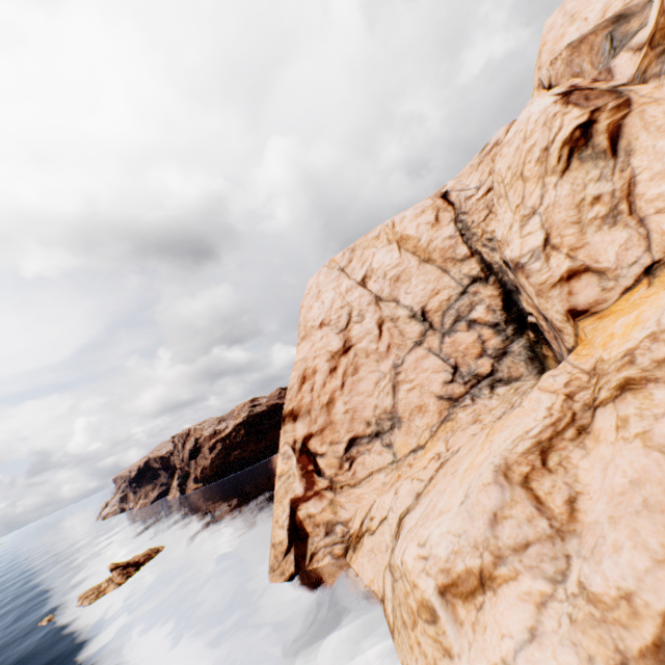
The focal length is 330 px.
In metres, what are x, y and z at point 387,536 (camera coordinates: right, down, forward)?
(3.45, 12.90, 21.00)

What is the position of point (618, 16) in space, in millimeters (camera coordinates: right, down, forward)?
(24429, -27001, 28375)

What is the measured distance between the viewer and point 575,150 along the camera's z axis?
56.5 feet

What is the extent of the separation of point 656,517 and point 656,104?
1769 cm

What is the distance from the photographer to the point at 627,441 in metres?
10.3

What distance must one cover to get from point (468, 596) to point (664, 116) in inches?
828

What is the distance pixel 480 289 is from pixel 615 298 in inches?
554

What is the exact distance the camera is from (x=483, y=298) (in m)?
29.8

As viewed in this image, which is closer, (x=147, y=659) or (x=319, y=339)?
(x=147, y=659)

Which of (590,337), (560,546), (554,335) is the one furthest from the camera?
(554,335)

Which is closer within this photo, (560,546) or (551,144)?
(560,546)

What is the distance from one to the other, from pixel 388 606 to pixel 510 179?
26355 mm

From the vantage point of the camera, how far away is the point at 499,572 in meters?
10.7

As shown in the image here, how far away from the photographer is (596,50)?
94.4 feet

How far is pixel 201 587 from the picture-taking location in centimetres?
3028

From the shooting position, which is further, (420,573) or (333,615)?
(333,615)

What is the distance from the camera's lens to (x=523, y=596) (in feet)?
32.5

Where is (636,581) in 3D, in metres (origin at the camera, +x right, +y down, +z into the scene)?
(7.36, 6.02, 8.05)

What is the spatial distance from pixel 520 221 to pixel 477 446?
1402 cm

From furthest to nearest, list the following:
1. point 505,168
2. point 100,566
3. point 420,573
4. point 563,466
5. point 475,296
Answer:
point 100,566 > point 475,296 > point 505,168 > point 420,573 > point 563,466

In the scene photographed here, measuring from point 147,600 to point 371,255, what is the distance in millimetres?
43647

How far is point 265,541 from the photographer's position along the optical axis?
34.0m

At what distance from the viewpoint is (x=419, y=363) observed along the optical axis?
107ft
